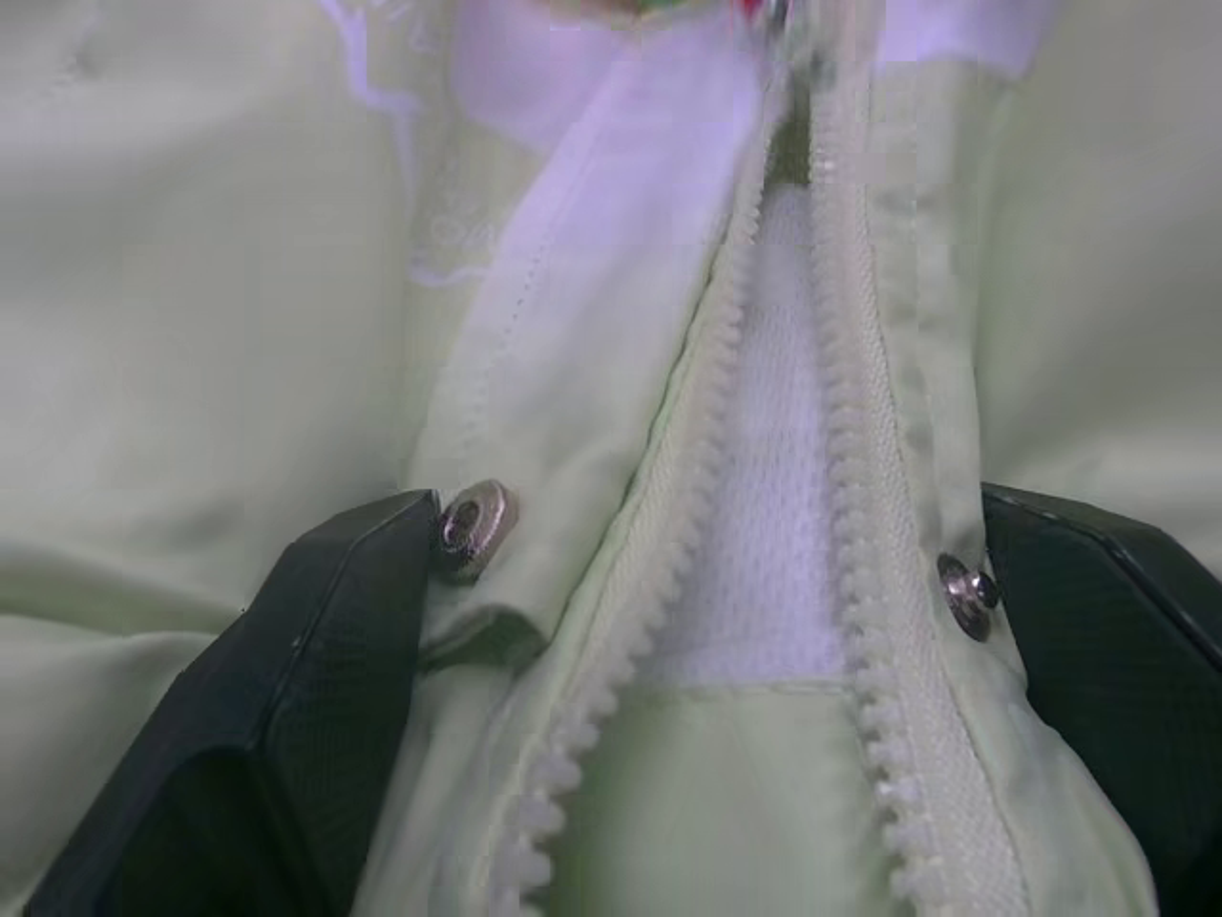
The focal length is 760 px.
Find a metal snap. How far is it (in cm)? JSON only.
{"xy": [478, 520], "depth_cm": 8.8}
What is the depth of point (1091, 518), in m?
0.08
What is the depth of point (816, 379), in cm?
9.7
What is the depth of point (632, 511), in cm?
8.7
